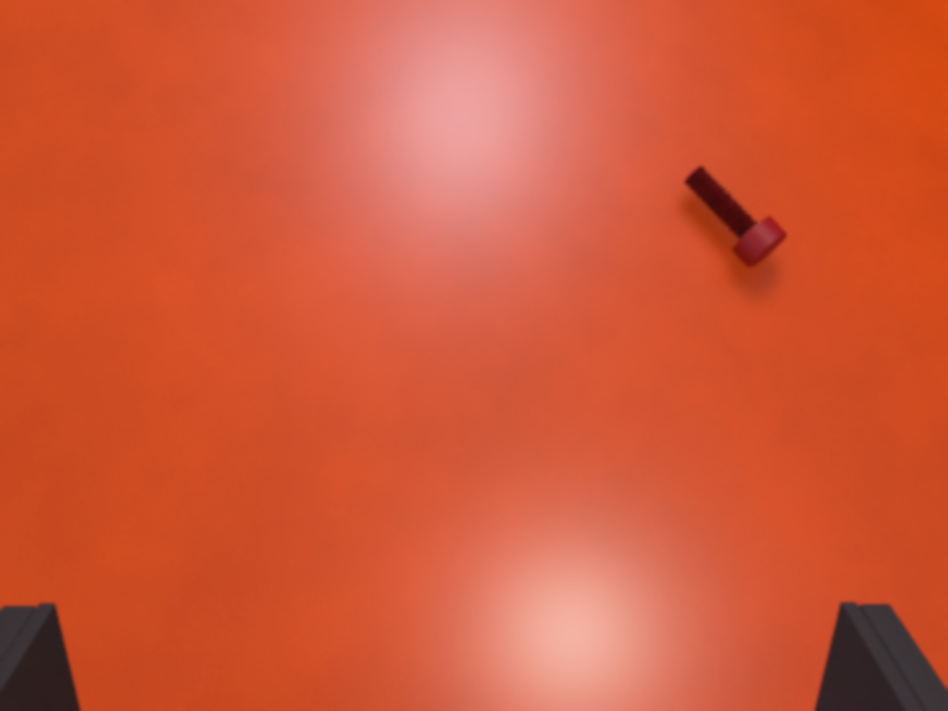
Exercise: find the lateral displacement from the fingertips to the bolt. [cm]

9 centimeters to the right

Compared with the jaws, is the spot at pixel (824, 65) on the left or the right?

right

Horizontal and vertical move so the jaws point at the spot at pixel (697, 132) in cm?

8 centimeters to the right, 4 centimeters up

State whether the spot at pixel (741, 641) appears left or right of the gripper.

right

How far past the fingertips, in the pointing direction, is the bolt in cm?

about 16 centimeters

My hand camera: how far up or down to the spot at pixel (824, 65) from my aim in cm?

6 centimeters up

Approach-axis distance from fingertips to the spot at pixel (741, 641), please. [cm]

about 8 centimeters

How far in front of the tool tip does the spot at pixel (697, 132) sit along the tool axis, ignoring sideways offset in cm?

about 20 centimeters

